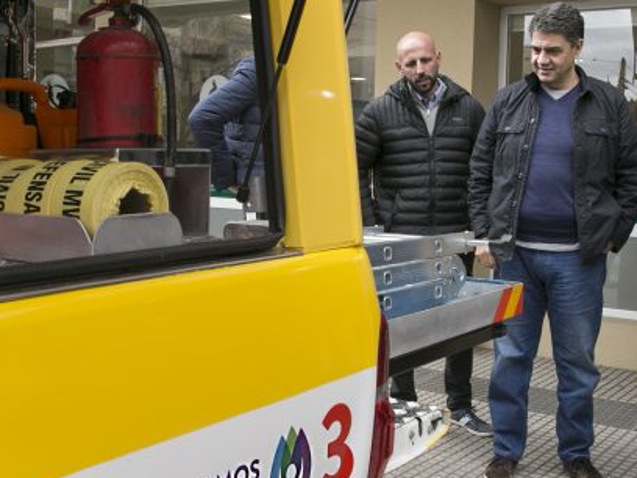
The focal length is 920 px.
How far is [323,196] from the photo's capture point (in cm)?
183

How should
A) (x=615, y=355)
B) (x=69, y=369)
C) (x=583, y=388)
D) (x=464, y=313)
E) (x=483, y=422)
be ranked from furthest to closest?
(x=615, y=355) → (x=483, y=422) → (x=583, y=388) → (x=464, y=313) → (x=69, y=369)

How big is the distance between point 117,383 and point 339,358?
1.87ft

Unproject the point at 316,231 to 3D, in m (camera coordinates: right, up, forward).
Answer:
(0.00, 0.01, 1.81)

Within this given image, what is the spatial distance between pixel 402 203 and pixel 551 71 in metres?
1.08

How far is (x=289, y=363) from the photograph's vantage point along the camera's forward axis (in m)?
1.69

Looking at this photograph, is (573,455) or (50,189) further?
(573,455)

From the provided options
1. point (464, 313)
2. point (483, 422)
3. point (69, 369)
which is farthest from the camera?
point (483, 422)

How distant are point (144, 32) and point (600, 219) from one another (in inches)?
96.2

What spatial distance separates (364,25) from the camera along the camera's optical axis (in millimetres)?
7218

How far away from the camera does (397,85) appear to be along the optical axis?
15.3 feet

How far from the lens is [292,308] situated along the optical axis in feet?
5.59

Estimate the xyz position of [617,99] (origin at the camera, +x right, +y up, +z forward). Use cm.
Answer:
(133, 62, 405)

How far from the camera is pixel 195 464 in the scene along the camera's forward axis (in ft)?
4.93

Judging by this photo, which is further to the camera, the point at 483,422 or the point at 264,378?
the point at 483,422

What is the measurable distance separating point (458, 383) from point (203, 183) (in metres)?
3.26

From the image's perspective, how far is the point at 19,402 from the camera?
123cm

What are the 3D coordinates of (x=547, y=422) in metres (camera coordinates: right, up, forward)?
(1.26, -1.01, 5.05)

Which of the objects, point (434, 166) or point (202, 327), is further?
point (434, 166)

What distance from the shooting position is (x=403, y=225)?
4736mm

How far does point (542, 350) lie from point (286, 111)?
510 centimetres

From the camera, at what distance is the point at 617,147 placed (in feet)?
13.1

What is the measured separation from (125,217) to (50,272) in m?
0.26
